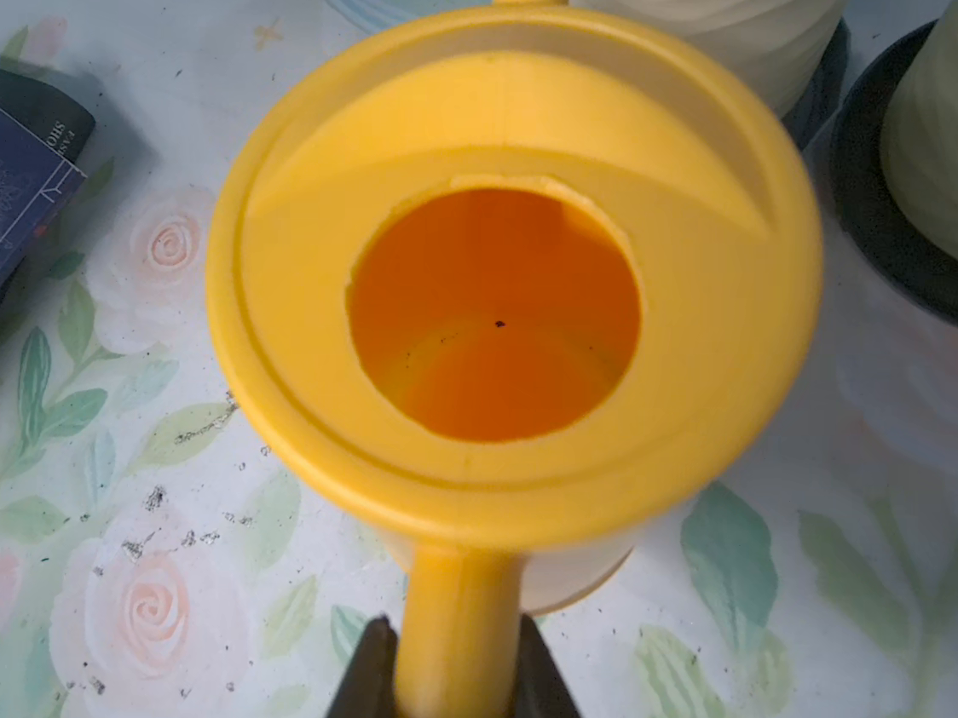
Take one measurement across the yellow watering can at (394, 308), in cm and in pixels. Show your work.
Actual size ≈ 7.4 cm
Edge pixels: (223, 188), (675, 504)
Size in the image = √((675 - 223)² + (504 - 188)²) = 552 px
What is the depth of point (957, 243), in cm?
20.5
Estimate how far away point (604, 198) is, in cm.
8.5
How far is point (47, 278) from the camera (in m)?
0.349
